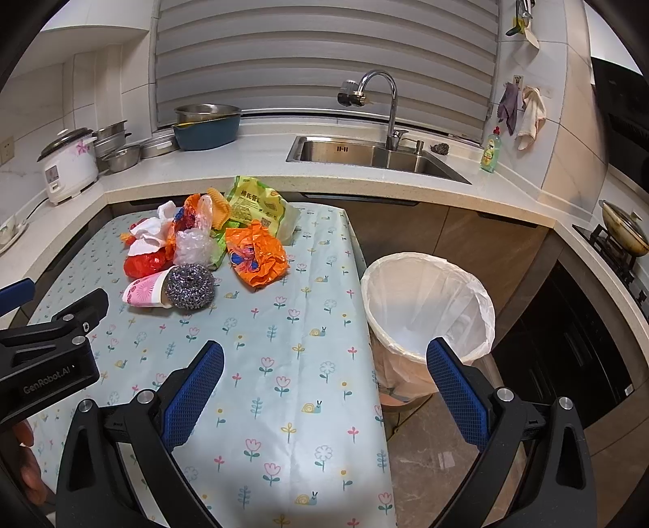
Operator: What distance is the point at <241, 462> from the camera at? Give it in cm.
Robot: 17.7 cm.
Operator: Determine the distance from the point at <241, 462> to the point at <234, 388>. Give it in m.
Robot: 0.083 m.
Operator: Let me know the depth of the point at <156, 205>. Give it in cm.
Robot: 55.5 cm.
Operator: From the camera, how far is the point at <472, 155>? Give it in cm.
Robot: 101.9 cm.
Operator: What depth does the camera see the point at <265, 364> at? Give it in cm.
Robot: 26.4 cm.
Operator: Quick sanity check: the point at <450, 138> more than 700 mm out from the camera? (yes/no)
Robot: Yes.
